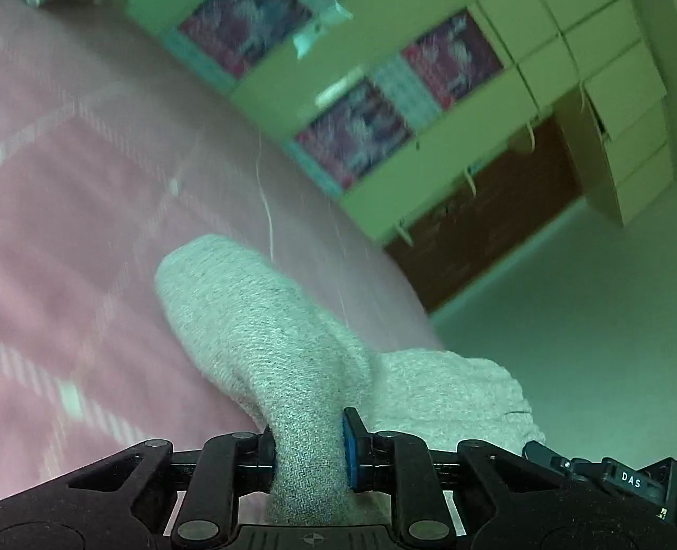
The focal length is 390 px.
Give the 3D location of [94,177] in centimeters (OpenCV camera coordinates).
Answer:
(-21.7, -9.5, 30.1)

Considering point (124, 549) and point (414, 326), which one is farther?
point (414, 326)

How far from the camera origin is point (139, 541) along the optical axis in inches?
1.92

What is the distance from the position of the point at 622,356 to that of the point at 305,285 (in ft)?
7.731

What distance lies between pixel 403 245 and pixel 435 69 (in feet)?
4.308

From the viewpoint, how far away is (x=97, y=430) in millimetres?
159

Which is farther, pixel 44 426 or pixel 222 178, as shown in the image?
pixel 222 178

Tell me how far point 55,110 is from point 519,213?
296.1 cm

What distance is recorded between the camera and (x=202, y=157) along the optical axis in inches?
22.22

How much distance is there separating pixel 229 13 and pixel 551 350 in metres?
2.638

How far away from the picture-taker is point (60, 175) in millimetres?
261

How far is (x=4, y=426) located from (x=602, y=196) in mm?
3261

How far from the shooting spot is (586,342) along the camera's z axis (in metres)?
2.197

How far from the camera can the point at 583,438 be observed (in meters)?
1.851

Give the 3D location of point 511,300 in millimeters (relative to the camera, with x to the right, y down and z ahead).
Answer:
(1318, 161, 2802)

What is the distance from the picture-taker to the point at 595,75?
1.728 metres

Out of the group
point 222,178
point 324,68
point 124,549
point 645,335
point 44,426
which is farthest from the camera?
point 645,335

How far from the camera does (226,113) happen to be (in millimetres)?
948

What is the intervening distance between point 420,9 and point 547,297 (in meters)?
2.091

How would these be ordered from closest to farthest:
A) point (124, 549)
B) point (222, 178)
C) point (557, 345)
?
point (124, 549)
point (222, 178)
point (557, 345)

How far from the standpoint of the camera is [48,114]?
0.291 m

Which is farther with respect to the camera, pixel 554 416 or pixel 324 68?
pixel 554 416

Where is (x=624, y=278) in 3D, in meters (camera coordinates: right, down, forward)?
(2.003, -0.045, 2.238)
